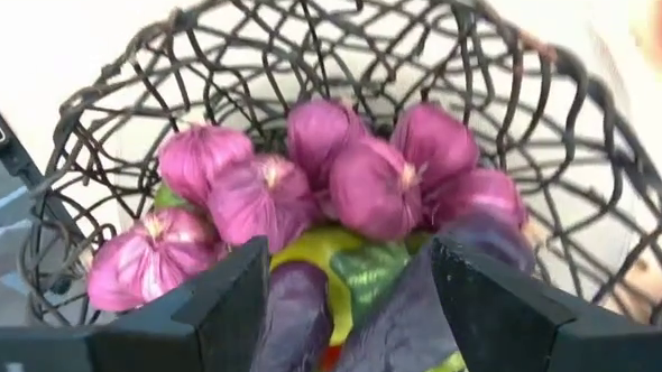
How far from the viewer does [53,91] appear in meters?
0.292

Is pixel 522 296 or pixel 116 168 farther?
pixel 116 168

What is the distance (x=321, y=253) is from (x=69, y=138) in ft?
0.448

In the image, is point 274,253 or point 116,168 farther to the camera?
point 116,168

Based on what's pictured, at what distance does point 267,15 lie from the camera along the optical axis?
25.8 cm

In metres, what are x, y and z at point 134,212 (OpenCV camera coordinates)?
(-0.132, 0.018, 0.238)

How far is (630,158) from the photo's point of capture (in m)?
0.147

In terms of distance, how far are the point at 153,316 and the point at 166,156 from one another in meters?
0.138

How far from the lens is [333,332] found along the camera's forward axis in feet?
0.550

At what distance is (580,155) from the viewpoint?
0.796 feet

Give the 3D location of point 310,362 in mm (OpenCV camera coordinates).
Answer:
(-10, 81, 165)

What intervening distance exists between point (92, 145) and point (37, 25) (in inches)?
7.23

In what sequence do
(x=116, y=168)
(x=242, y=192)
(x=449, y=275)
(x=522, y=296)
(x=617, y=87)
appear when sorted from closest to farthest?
(x=522, y=296) < (x=449, y=275) < (x=242, y=192) < (x=116, y=168) < (x=617, y=87)

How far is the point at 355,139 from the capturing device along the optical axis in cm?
17.7

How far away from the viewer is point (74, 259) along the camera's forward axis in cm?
19.8

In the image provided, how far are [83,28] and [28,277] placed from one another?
203mm

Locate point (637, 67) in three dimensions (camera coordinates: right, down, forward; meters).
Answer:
(0.192, -0.074, 0.232)

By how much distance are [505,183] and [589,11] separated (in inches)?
5.63

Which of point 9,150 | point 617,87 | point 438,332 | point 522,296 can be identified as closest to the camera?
point 522,296

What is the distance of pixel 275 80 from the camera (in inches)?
8.72

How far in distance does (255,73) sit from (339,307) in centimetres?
14.2

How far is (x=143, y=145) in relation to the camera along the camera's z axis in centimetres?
28.5

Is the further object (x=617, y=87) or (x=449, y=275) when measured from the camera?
(x=617, y=87)
